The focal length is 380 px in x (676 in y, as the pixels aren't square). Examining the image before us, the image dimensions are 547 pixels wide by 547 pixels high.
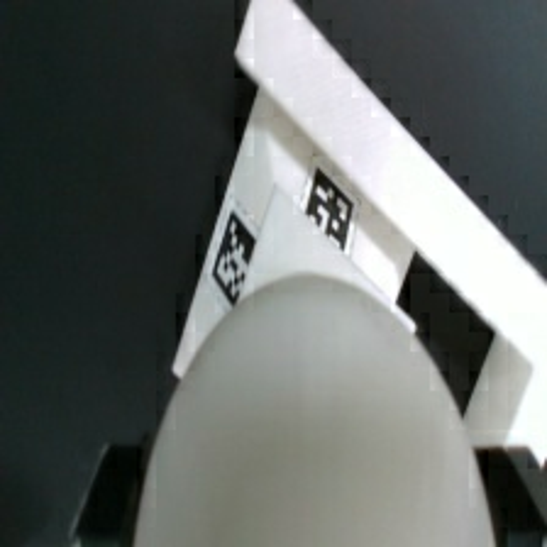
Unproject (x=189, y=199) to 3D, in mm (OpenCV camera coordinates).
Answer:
(-43, -19, 187)

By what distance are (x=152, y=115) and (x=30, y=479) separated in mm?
124

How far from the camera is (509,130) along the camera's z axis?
0.620 feet

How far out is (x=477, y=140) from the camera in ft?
0.619

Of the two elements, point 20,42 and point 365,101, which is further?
point 20,42

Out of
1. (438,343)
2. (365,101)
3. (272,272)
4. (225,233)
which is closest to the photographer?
(272,272)

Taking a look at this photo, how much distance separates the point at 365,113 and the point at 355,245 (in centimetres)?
3.5

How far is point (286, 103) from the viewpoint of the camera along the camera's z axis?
153 mm

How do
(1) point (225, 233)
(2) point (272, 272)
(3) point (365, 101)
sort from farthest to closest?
(1) point (225, 233) > (3) point (365, 101) > (2) point (272, 272)

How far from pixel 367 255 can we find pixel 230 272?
62 mm

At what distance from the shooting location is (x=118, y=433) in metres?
0.198

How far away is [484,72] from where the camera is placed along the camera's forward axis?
18.5cm

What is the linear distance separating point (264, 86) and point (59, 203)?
0.348ft

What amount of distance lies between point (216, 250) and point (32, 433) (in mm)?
111

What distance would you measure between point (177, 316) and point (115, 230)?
1.46 inches

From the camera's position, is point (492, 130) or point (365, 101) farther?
point (492, 130)

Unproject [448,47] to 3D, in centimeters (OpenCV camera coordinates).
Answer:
(8.1, -5.9, 18.3)

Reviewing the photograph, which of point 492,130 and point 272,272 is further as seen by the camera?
point 492,130

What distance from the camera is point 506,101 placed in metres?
0.187

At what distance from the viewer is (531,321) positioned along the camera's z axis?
0.550 ft

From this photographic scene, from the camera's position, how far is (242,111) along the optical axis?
0.599 feet

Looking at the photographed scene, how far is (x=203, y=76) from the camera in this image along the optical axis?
0.592ft

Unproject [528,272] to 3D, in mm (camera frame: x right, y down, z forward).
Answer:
(107, 1, 165)
